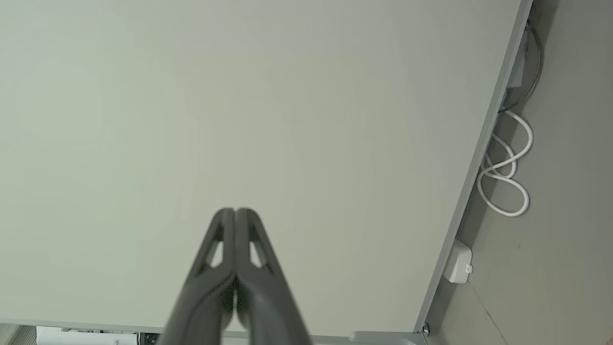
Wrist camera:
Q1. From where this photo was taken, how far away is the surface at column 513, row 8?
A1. The surface at column 513, row 8 sits about 0.704 m away.

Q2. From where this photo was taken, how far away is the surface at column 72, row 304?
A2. The surface at column 72, row 304 sits about 0.868 m away.

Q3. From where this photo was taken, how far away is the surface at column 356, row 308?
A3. The surface at column 356, row 308 sits about 0.982 m away.

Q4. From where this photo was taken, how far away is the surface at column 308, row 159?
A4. The surface at column 308, row 159 sits about 0.775 m away.

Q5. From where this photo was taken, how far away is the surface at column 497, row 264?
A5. The surface at column 497, row 264 sits about 0.851 m away.

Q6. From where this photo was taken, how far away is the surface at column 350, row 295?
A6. The surface at column 350, row 295 sits about 0.957 m away.

